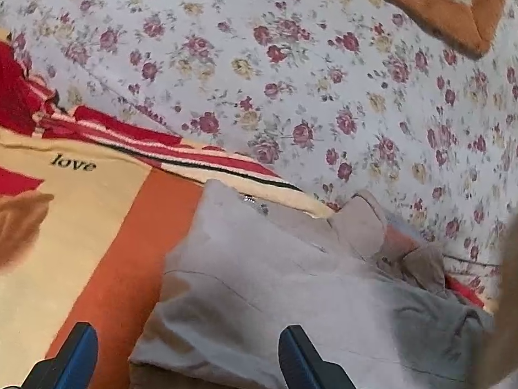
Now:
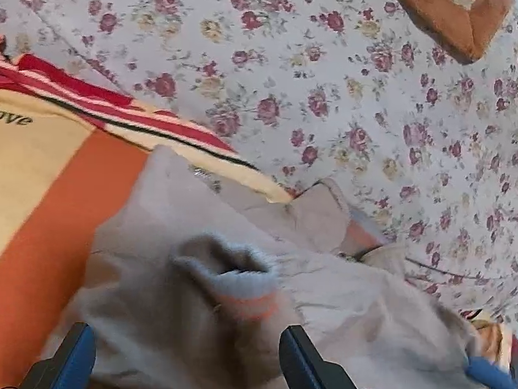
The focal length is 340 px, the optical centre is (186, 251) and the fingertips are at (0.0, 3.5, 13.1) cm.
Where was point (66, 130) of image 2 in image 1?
[128, 172]
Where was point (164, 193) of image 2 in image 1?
[220, 219]
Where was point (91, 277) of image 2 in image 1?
[166, 292]
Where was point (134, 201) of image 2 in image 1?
[195, 228]
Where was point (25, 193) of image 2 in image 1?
[101, 229]
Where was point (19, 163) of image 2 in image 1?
[91, 204]
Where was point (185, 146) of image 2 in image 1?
[234, 176]
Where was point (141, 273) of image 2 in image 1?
[207, 284]
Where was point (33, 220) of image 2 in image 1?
[112, 252]
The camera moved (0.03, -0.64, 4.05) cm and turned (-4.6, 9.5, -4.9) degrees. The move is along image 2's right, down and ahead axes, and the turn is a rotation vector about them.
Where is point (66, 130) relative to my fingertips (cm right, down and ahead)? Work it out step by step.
In image 1: (128, 172)
Lens distortion: too large to triangulate
Estimated depth: about 28.0 cm
Right of the camera: about -10.8 cm
Down from the camera: about -10.9 cm
From the fingertips = (right, down, depth) - fingertips = (-10.8, -10.9, 28.0) - (0.0, 3.5, 13.1) = (-10.8, -14.4, 14.9) cm
Is that point where the fingertips would close? no
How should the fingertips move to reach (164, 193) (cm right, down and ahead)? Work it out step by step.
In image 1: (220, 219)
Lens distortion: small
With the camera's turn undone = (220, 219) rotated by (4.6, -9.5, 4.9) degrees = (167, 192)
Parallax in x = 167 - 164 = 3 px, too small to triangulate
Estimated depth: about 23.5 cm
Right of the camera = (x - centre x) * depth / focal length = (164 - 186) * 23.5 / 340 = -1.5 cm
Down from the camera = (y - centre y) * depth / focal length = (193 - 251) * 23.5 / 340 = -4.0 cm
From the fingertips = (right, down, depth) - fingertips = (-1.5, -4.0, 23.5) - (0.0, 3.5, 13.1) = (-1.5, -7.5, 10.4) cm
Is that point where the fingertips would close? no
